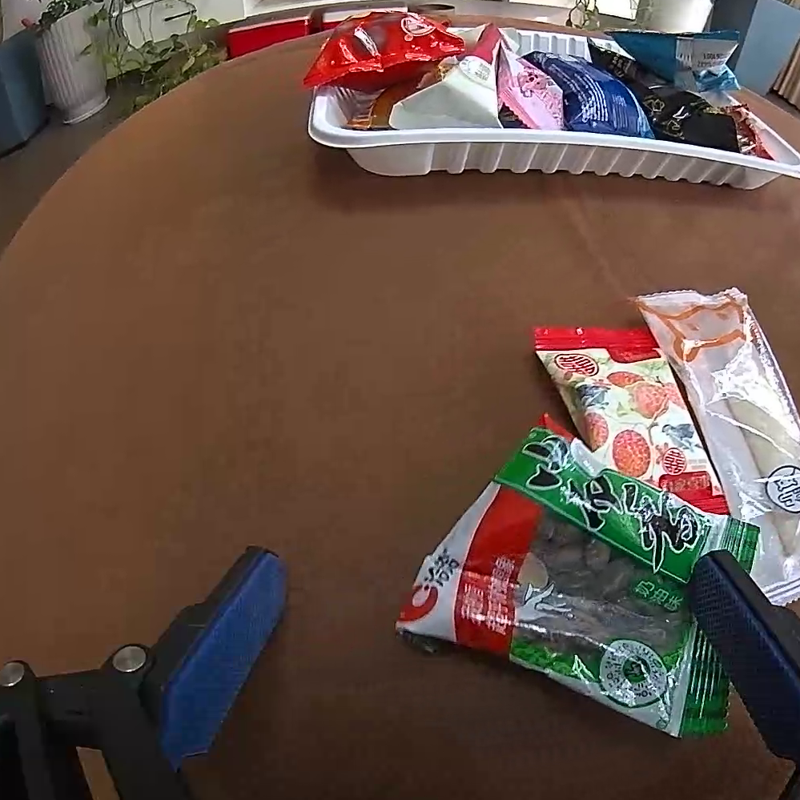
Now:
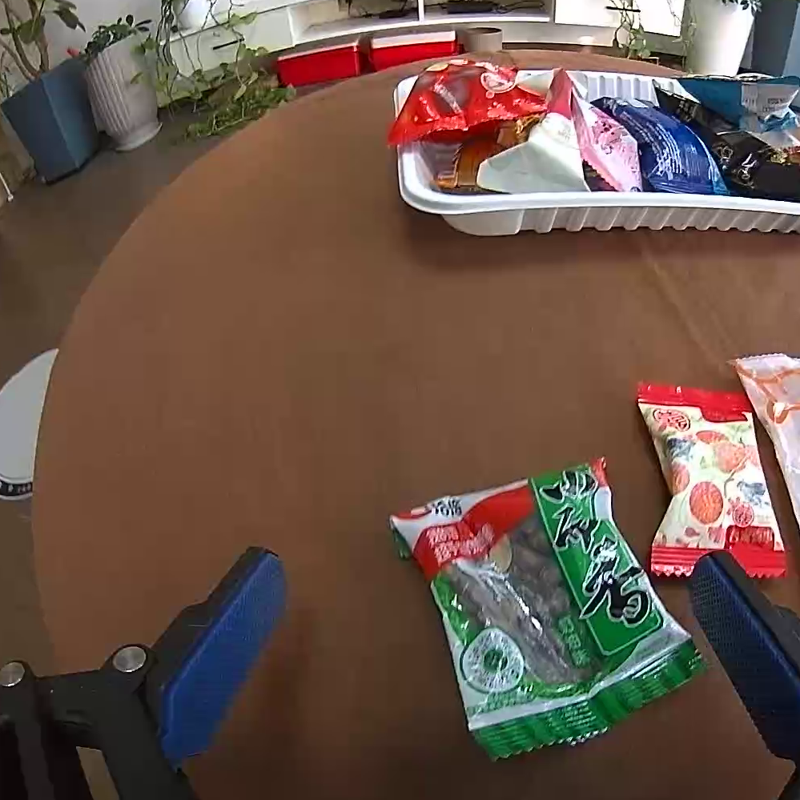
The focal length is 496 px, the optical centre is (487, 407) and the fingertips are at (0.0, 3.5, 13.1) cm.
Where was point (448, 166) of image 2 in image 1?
[364, 110]
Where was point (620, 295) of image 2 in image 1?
[532, 238]
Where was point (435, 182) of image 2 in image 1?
[348, 124]
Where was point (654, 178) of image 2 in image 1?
[577, 125]
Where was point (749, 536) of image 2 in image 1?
[684, 484]
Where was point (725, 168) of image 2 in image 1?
[655, 120]
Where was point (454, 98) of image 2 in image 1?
[373, 42]
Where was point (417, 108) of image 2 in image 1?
[335, 52]
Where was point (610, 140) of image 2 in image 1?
[534, 87]
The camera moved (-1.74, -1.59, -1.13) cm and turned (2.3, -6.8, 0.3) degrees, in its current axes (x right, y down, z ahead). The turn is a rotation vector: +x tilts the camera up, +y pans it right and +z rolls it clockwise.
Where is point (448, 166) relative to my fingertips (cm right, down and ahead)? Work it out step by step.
In image 1: (364, 110)
Lens distortion: too large to triangulate
Estimated depth ≈ 24.9 cm
Right of the camera ≈ -2.1 cm
Down from the camera ≈ -13.2 cm
From the fingertips = (right, down, depth) − fingertips = (-2.1, -13.2, 24.9) − (0.0, 3.5, 13.1) = (-2.1, -16.7, 11.8) cm
Between the fingers? no
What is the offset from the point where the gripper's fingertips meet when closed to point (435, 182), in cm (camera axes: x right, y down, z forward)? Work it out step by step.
In image 1: (348, 124)
Lens distortion: too large to triangulate
Estimated depth ≈ 24.1 cm
Right of the camera ≈ -2.8 cm
Down from the camera ≈ -11.8 cm
From the fingertips = (right, down, depth) − fingertips = (-2.8, -11.8, 24.1) − (0.0, 3.5, 13.1) = (-2.8, -15.3, 11.0) cm
Between the fingers? no
